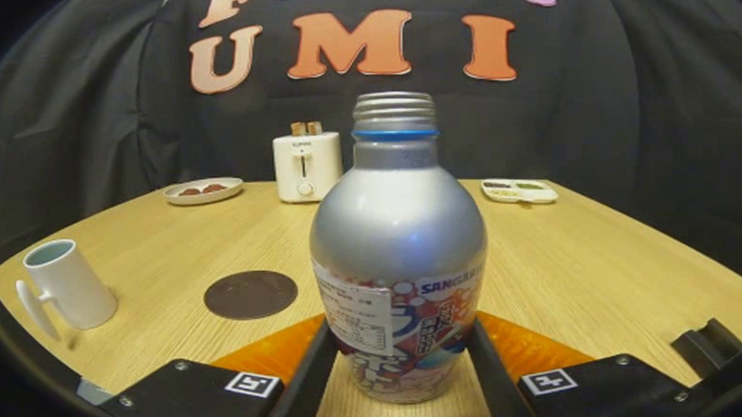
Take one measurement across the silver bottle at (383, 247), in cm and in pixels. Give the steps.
Physical size: about 6.3 cm
Edge pixels: (310, 247), (486, 247)
Size in the image = 486 - 310 = 176 px
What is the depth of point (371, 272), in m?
0.095
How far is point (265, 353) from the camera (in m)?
0.098
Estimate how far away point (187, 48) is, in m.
0.858
